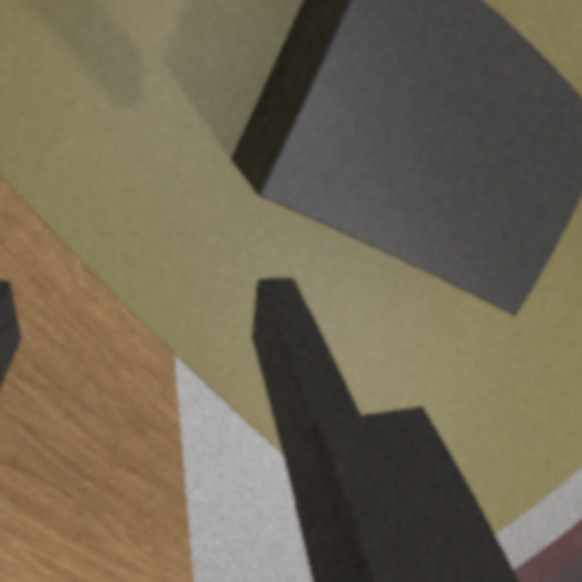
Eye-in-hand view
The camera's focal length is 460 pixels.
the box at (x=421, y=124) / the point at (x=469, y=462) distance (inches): 12.6
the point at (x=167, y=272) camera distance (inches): 8.4
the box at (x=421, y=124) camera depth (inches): 5.9
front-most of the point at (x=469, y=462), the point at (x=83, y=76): point at (x=83, y=76)
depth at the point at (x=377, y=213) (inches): 6.4
